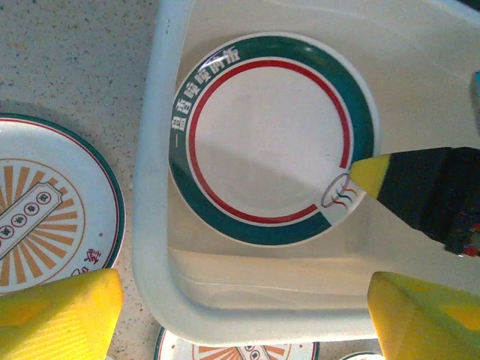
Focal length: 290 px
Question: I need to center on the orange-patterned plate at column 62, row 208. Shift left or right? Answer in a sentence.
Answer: For alignment with the orange-patterned plate at column 62, row 208, the direction of travel is left.

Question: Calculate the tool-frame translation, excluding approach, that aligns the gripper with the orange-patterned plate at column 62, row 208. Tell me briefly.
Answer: It's 16.2 cm to the left and 6.7 cm down.

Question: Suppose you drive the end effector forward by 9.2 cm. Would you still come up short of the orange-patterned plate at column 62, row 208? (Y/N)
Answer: Y

